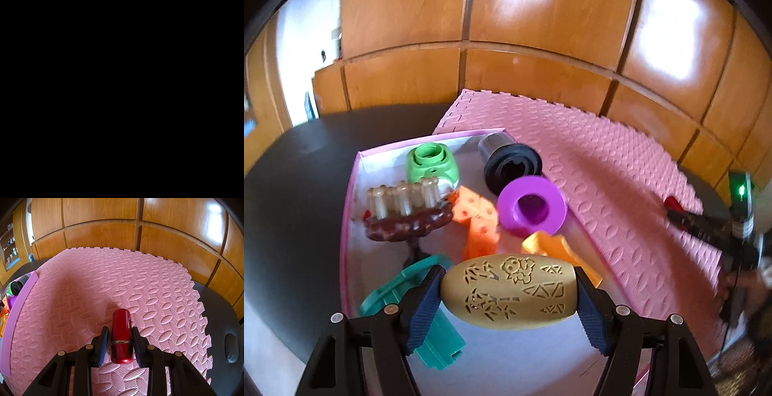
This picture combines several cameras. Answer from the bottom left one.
object width the glossy red capsule seen at (121, 335) (centimeters): 2.4
estimated depth of the pink foam mat seen at (122, 283) (centimeters): 19.8
the glossy red capsule seen at (121, 335) camera range (centimeters): 10.2
